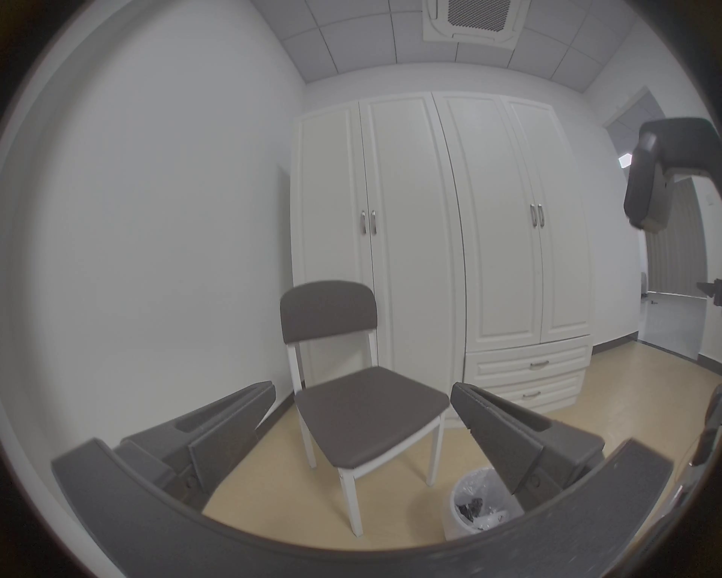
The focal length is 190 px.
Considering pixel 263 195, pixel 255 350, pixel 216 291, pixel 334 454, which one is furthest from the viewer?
pixel 263 195

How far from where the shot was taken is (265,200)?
3.354 feet

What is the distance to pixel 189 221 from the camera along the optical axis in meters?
0.56

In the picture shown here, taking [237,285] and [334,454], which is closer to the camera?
[334,454]

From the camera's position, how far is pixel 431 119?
28.91 inches

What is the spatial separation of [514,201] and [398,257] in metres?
0.61

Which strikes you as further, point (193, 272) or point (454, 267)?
point (454, 267)

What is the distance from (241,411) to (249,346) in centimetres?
97.0

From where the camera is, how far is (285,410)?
105.4 cm

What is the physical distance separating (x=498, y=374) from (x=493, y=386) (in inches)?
2.76

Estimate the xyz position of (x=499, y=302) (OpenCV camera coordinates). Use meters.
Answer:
(0.607, 0.055, 0.746)

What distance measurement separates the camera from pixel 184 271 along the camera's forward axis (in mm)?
550

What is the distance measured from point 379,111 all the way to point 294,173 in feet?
1.81

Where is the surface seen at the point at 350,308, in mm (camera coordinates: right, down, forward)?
(-40, 73, 745)

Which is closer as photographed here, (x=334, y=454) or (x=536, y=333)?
(x=334, y=454)

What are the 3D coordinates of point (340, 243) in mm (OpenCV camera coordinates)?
(-90, -209, 869)

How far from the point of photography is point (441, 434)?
0.51m

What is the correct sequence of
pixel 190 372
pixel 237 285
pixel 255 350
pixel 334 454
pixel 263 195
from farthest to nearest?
pixel 263 195 > pixel 255 350 > pixel 237 285 > pixel 190 372 > pixel 334 454

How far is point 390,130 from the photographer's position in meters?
0.78

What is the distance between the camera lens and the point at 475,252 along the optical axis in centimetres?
75.3

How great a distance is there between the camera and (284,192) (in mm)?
1206

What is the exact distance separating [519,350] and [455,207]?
711 millimetres

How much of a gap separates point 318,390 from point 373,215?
2.385 feet
